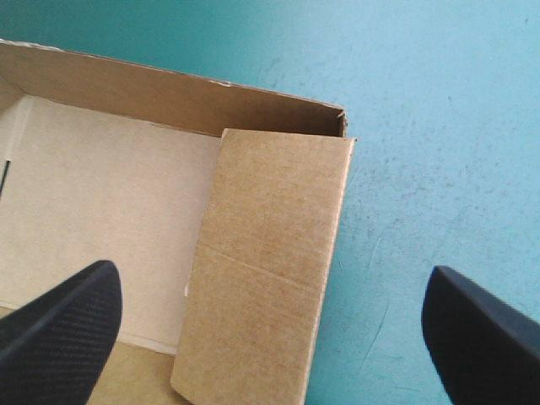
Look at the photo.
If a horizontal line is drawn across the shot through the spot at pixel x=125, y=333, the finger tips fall above it.
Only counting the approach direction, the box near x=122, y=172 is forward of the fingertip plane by 0.23 metres.
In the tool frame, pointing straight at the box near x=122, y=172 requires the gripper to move down.
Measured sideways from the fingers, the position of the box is 0.13 metres to the left.
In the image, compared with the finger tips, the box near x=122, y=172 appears higher.
